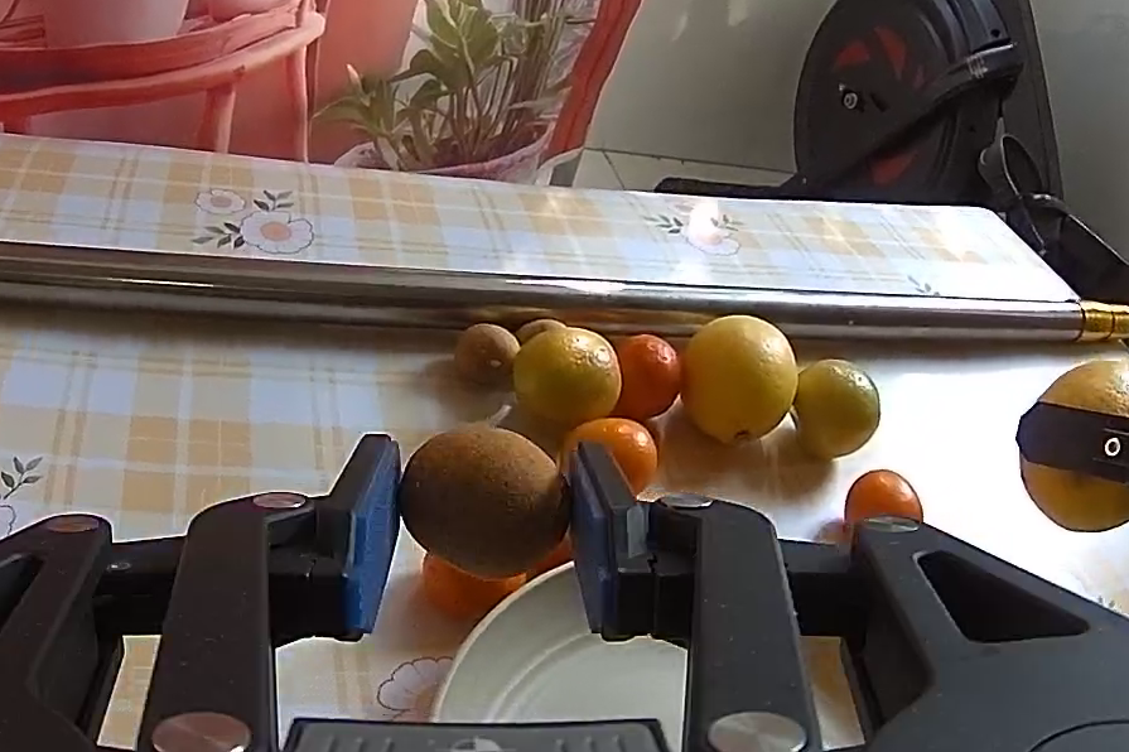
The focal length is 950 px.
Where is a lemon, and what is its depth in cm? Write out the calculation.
Location: (737, 358)
Opposite edges: (739, 316), (739, 438)
Size in pixels = 438 - 316 = 122 px
Actual size ≈ 5.5 cm
Distance = focal length * actual size / size in pixels = 950 * 5.5 / 122 = 42.8 cm
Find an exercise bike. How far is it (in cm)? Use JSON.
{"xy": [920, 90], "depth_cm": 125.5}
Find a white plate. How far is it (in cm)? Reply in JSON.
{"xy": [534, 660], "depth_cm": 29.6}
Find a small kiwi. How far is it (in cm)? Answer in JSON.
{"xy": [485, 500], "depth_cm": 13.7}
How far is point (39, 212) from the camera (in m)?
0.452
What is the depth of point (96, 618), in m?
0.086
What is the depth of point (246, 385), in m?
0.390
